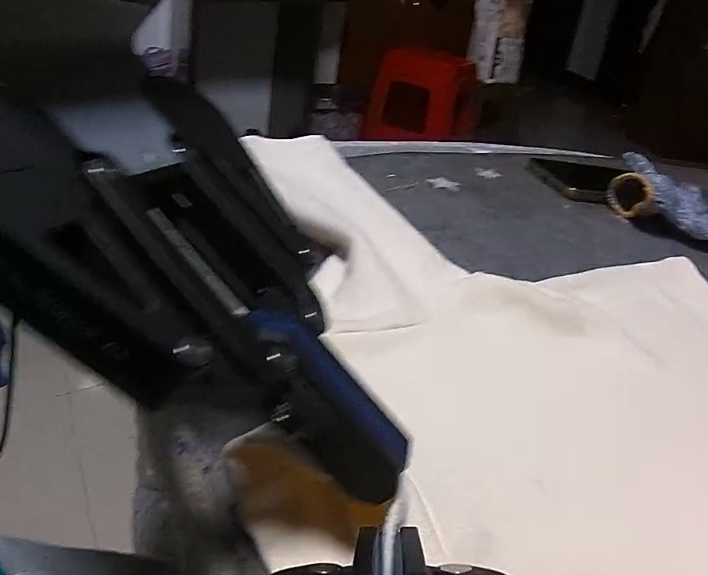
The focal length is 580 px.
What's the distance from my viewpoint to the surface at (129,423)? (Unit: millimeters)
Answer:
The depth is 1066 millimeters.
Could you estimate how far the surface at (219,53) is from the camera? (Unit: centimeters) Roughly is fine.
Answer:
Its depth is about 179 centimeters.
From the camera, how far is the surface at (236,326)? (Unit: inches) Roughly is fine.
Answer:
Looks like 5 inches.
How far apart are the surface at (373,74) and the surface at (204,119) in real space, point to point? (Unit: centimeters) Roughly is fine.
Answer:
They're about 211 centimeters apart.
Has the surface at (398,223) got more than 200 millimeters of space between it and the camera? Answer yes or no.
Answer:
Yes
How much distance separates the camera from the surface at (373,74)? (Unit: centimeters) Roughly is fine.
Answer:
About 215 centimeters from the camera.
